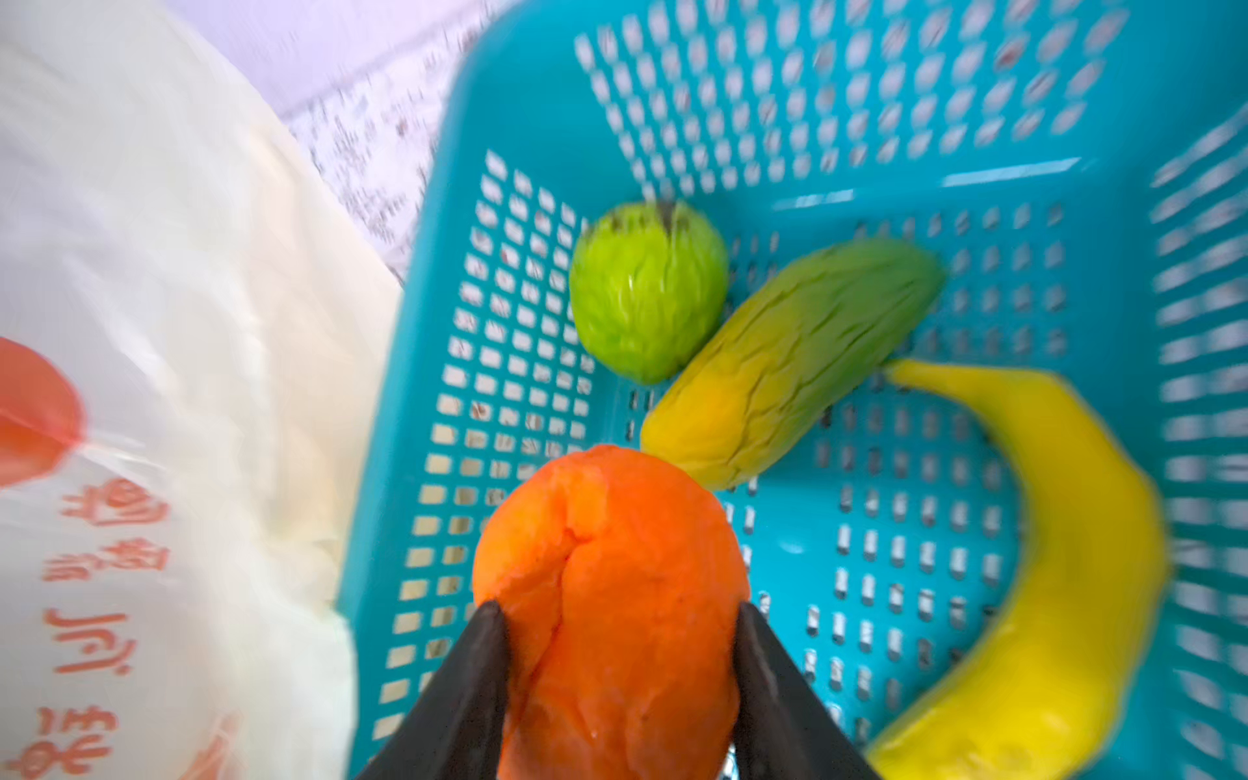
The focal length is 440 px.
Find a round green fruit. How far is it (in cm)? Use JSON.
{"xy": [652, 255], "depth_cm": 15.9}
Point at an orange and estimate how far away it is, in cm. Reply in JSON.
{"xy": [608, 556], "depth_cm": 8.1}
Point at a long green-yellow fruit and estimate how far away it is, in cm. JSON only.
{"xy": [825, 320], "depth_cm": 15.2}
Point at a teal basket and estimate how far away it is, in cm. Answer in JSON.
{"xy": [1024, 134], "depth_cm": 15.7}
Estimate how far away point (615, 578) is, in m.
0.08
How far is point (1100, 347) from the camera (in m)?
0.15
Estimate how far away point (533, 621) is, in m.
0.08
